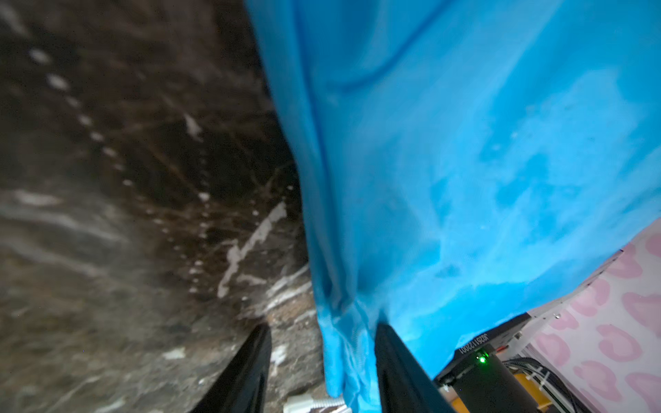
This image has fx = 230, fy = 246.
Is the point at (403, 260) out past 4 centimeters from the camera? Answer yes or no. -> yes
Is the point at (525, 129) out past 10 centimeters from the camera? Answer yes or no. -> no
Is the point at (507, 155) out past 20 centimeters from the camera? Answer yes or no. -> no
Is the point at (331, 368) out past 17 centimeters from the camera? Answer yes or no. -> no
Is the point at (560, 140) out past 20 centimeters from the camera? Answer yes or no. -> no
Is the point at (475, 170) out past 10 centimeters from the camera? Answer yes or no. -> no
